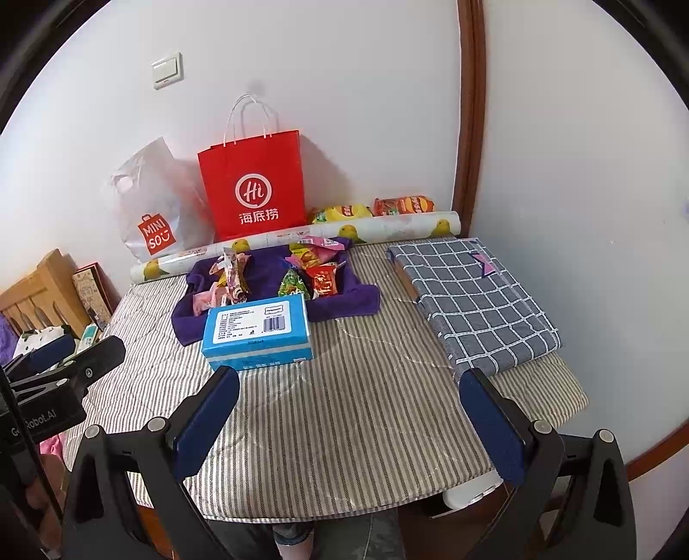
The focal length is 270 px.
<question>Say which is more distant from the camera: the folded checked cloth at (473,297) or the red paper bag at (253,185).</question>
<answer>The red paper bag</answer>
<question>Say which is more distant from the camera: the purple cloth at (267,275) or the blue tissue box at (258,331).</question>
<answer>The purple cloth</answer>
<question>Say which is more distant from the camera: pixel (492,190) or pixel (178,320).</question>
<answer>Pixel (492,190)</answer>
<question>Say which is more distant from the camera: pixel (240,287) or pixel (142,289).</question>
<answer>Pixel (142,289)</answer>
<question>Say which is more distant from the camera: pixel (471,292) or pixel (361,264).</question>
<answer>Pixel (361,264)</answer>
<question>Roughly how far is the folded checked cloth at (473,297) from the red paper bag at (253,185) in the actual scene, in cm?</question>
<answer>50.5cm</answer>
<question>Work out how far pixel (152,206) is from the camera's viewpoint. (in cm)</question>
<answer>45.6cm</answer>
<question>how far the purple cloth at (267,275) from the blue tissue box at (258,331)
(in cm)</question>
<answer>22.0cm</answer>
